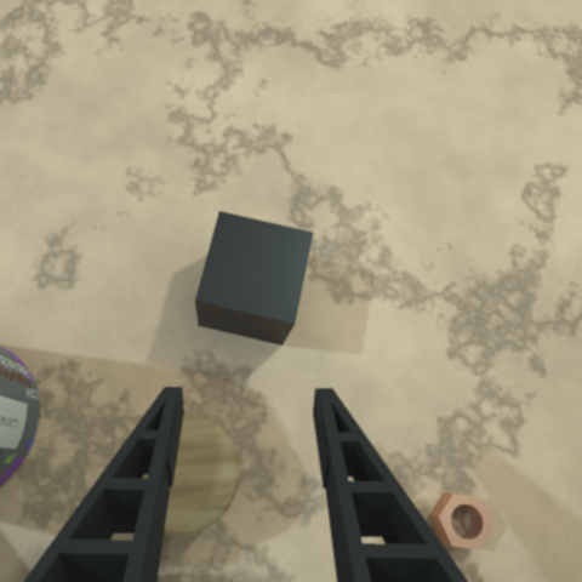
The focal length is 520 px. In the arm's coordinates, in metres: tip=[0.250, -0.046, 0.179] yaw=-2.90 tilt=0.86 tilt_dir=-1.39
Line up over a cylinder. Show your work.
Cylinder: pixel (201, 478)
Where the gripper would land, going straight down: (236, 422)
Error right in the picture: about -0.014 m
Error up in the picture: about -0.021 m
Picture right, in the arm's axes = (cos(yaw), sin(yaw)) = (cos(-2.90), sin(-2.90)) = (-0.971, -0.239)
Picture up, in the arm's axes = (-sin(yaw), cos(yaw)) = (0.239, -0.971)
Move = error right * picture right + error up * picture up = -0.014 * (-0.971, -0.239) + (-0.021) * (0.239, -0.971) = (0.009, 0.024) m
Target = tip + move = (0.250, -0.046) + (0.009, 0.024) = (0.259, -0.022) m
Length of the move = sqrt(0.009^2 + 0.024^2) = 0.026 m
Already lined up (within 0.02 m)? 0.026 >= 0.02, so no
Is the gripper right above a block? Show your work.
Block: pixel (252, 278)
Where the gripper would land, going straight down: (236, 422)
Error right in the picture: about 0.004 m
Error up in the picture: about 0.051 m
Picture right, in the arm's axes = (cos(yaw), sin(yaw)) = (cos(-2.90), sin(-2.90)) = (-0.971, -0.239)
Picture up, in the arm's axes = (-sin(yaw), cos(yaw)) = (0.239, -0.971)
Move = error right * picture right + error up * picture up = 0.004 * (-0.971, -0.239) + 0.051 * (0.239, -0.971) = (0.008, -0.050) m
Target = tip + move = (0.250, -0.046) + (0.008, -0.050) = (0.258, -0.096) m
Length of the move = sqrt(0.008^2 + (-0.050)^2) = 0.051 m
Lined up (within 0.02 m)? 0.051 >= 0.02, so no
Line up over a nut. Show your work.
Nut: pixel (478, 520)
Where the gripper would land, going straight down: (236, 422)
Error right in the picture: about 0.097 m
Error up in the picture: about -0.038 m
Picture right, in the arm's axes = (cos(yaw), sin(yaw)) = (cos(-2.90), sin(-2.90)) = (-0.971, -0.239)
Picture up, in the arm's axes = (-sin(yaw), cos(yaw)) = (0.239, -0.971)
Move = error right * picture right + error up * picture up = 0.097 * (-0.971, -0.239) + (-0.038) * (0.239, -0.971) = (-0.103, 0.014) m
Target = tip + move = (0.250, -0.046) + (-0.103, 0.014) = (0.147, -0.032) m
Length of the move = sqrt((-0.103)^2 + 0.014^2) = 0.104 m
Already lined up (within 0.02 m)? 0.104 >= 0.02, so no
